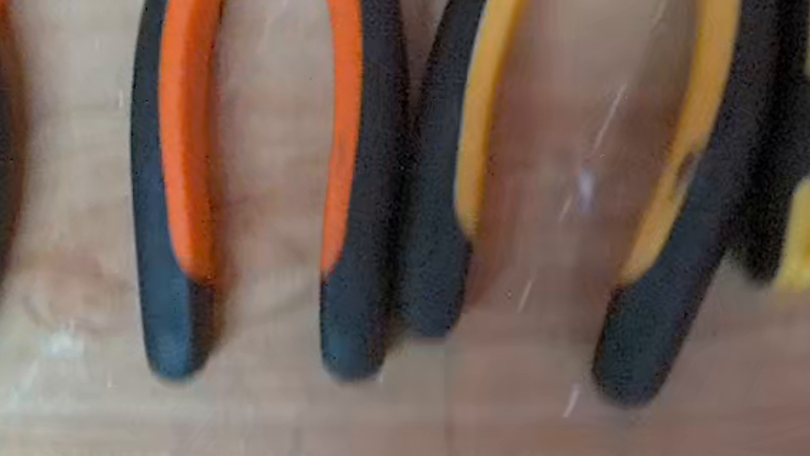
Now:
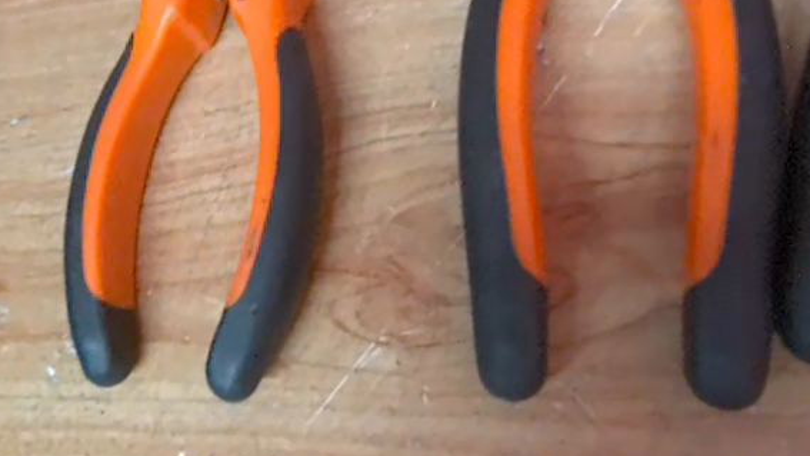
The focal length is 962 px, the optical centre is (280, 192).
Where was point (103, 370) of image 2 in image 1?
out of view
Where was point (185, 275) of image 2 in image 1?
out of view
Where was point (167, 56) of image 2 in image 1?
out of view
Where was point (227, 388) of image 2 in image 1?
out of view
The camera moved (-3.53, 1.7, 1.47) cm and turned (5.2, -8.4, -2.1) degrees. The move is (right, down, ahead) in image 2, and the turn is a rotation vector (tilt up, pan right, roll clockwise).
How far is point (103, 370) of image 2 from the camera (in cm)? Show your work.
Match in image 1: out of view, so can't triangulate
Estimated depth: about 19.5 cm
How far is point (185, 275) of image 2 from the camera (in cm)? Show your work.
Match in image 1: out of view, so can't triangulate
Estimated depth: about 20.7 cm
